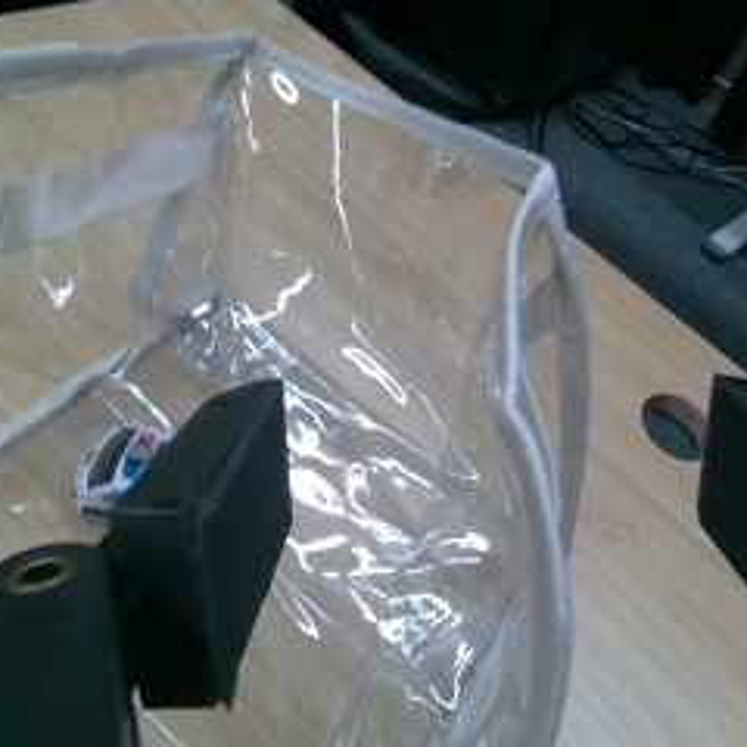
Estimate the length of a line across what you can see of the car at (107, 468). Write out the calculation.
Real span ≈ 4.3 cm
Opposite edges: (77, 504), (145, 426)
Span in pixels = sqrt((145 - 77)^2 + (504 - 426)^2) = 103 px
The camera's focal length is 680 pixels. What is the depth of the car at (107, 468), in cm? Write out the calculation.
Distance from the camera = focal length * real span / span in pixels = 680 * 4.3 / 103 = 28.4 cm
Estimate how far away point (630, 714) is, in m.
0.308
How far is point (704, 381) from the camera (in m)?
0.444
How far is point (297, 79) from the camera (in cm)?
31.6
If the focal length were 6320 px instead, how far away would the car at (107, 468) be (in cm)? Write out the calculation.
Distance from the camera = focal length * real span / span in pixels = 6320 * 4.3 / 103 = 263.8 cm
